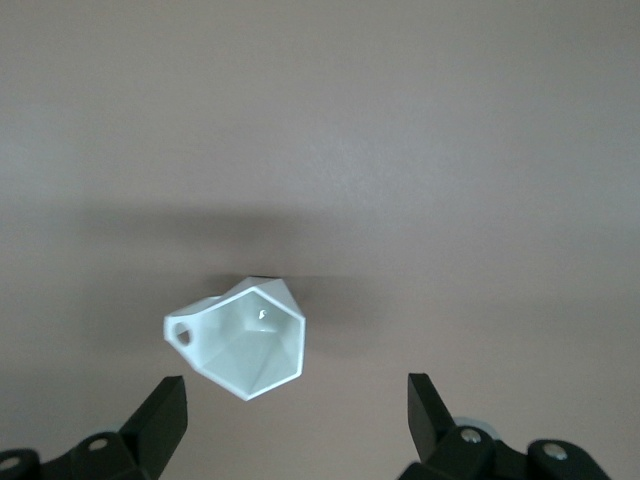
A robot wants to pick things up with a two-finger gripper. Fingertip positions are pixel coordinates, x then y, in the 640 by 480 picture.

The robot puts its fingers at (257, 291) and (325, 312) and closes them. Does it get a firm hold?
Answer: No

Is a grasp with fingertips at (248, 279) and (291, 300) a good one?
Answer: No

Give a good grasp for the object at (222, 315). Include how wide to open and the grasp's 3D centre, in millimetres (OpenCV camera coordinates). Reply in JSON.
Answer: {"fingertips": [[278, 324], [322, 346]], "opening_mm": 41, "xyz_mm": [-18, 78, 324]}

